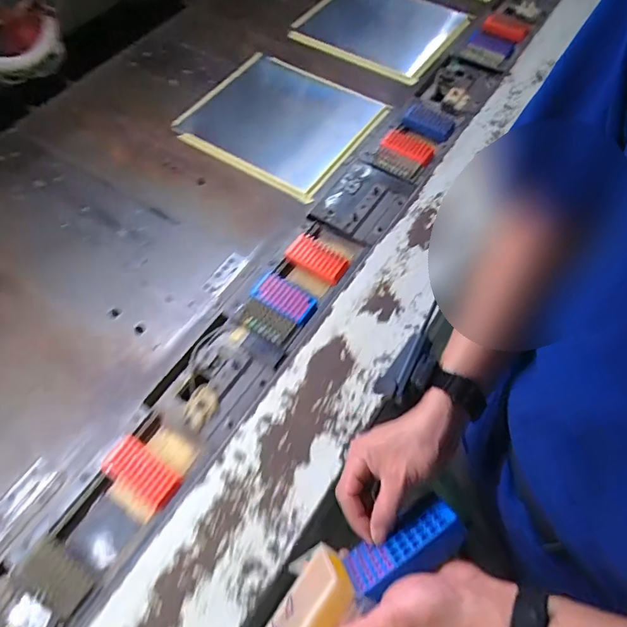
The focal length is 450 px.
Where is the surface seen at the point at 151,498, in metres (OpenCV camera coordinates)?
(-0.236, 0.269, 0.659)

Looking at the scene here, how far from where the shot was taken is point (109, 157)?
3.388 ft

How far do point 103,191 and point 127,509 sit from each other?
64.9 centimetres

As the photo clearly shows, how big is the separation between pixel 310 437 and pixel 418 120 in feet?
2.635

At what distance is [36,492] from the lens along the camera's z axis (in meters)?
0.674

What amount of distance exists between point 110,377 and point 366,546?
1.746ft

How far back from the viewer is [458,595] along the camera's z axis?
1.188 ft

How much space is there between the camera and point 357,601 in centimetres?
38.3

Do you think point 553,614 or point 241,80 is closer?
point 553,614

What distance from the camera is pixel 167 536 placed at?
59.5cm

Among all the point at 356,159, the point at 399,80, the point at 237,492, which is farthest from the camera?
the point at 399,80

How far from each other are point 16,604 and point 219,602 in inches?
11.34

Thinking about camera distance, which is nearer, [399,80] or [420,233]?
[420,233]

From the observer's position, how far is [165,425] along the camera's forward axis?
0.753m

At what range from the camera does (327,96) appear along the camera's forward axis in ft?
4.210

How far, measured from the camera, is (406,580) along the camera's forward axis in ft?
1.266

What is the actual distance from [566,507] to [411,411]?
0.149 meters

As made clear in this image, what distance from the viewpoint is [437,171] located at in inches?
36.18

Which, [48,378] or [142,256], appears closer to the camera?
[48,378]

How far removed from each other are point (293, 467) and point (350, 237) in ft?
1.537

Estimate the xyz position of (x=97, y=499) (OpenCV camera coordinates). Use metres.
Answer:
(-0.326, 0.281, 0.683)

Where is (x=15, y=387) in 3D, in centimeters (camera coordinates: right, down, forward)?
(-50.8, 12.7, 77.2)

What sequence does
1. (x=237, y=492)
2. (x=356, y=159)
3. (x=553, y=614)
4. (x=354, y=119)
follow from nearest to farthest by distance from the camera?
(x=553, y=614)
(x=237, y=492)
(x=356, y=159)
(x=354, y=119)
